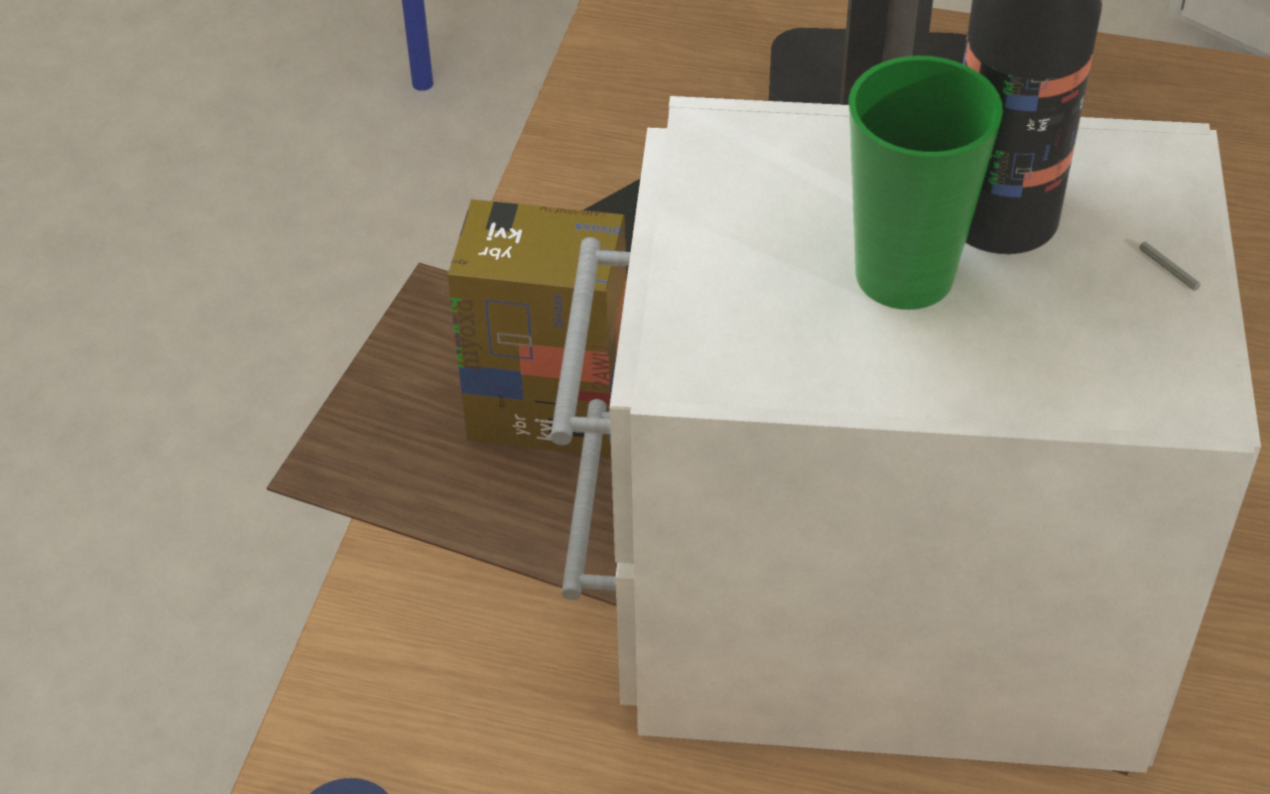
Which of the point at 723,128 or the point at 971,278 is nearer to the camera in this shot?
the point at 971,278

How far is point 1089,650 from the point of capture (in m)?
1.076

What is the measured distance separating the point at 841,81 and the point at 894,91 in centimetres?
56.3

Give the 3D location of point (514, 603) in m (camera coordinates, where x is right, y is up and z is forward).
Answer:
(-0.074, -0.127, 1.248)

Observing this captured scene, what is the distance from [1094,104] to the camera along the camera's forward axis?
5.075 ft

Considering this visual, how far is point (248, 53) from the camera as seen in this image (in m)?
2.687

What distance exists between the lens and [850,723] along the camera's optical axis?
1.151 metres

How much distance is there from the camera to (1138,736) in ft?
3.721

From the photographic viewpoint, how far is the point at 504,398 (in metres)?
1.292

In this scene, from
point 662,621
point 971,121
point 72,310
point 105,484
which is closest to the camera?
point 971,121

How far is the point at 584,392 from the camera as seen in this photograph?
127.5 cm

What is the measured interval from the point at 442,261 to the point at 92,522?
0.524 meters

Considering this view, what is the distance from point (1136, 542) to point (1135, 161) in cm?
21.2

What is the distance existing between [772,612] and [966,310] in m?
0.195

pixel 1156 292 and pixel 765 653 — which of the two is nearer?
pixel 1156 292

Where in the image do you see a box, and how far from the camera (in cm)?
(530, 319), 123.2 cm

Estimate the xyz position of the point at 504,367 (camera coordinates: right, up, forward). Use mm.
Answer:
(-82, 18, 1270)

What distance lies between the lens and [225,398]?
2.286 m
